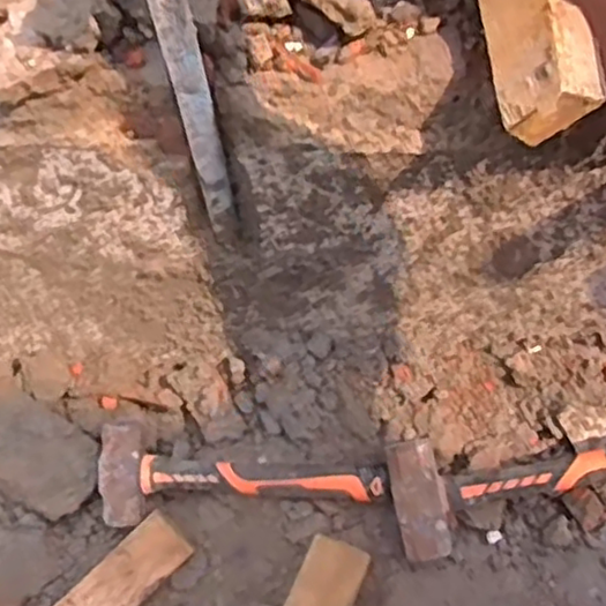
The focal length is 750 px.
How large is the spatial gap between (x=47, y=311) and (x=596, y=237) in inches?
19.76

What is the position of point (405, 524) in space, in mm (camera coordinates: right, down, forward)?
(96, 206, 675)

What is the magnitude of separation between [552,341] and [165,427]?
408 mm

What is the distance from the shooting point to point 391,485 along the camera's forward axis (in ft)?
2.252

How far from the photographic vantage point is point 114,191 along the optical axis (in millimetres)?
584

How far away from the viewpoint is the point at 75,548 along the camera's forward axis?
75.4 cm

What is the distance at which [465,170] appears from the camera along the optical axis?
0.544 m

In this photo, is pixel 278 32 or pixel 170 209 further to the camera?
pixel 170 209

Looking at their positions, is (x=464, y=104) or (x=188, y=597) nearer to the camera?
(x=464, y=104)

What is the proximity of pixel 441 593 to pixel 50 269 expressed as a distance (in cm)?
46.4

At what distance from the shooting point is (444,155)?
53.6cm

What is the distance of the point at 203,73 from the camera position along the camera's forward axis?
51.0 cm

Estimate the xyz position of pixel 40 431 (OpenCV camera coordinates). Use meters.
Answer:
(-0.260, 0.129, 0.752)

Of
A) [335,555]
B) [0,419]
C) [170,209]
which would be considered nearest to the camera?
[170,209]

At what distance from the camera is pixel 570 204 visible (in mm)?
570

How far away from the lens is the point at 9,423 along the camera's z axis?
746mm

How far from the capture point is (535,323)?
2.381 feet

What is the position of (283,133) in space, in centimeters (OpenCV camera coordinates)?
(-1.3, -11.5, 52.9)

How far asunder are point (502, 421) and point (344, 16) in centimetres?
41.9

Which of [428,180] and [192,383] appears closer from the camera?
[428,180]

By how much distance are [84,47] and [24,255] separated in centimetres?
22.6

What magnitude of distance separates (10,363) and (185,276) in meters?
0.270

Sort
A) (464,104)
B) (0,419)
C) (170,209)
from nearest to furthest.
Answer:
(464,104)
(170,209)
(0,419)
